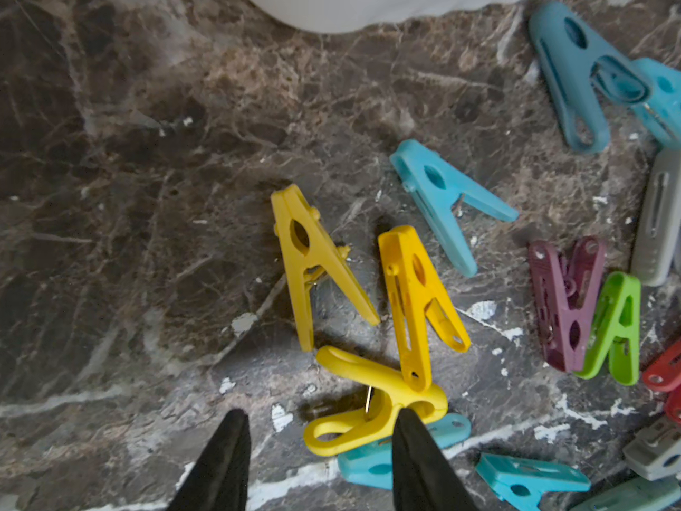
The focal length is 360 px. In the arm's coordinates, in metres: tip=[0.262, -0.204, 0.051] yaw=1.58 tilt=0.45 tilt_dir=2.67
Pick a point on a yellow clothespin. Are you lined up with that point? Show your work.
Yellow clothespin: pixel (371, 406)
Where the gripper would land: (295, 360)
Error right in the picture ≈ 0.031 m
Error up in the picture ≈ -0.019 m
Picture right, in the arm's axes = (cos(yaw), sin(yaw)) = (cos(1.58), sin(1.58)) = (-0.009, 1.000)
Picture up, in the arm's axes = (-sin(yaw), cos(yaw)) = (-1.000, -0.009)
Move = error right × picture right + error up × picture up = 0.031 × (-0.009, 1.000) + (-0.019) × (-1.000, -0.009) = (0.019, 0.031) m
Target = tip + move = (0.262, -0.204) + (0.019, 0.031) = (0.281, -0.173) m
Distance to move = √(0.019² + 0.031²) = 0.036 m
Lined up (within 0.02 m)? 0.036 ≥ 0.02, so no
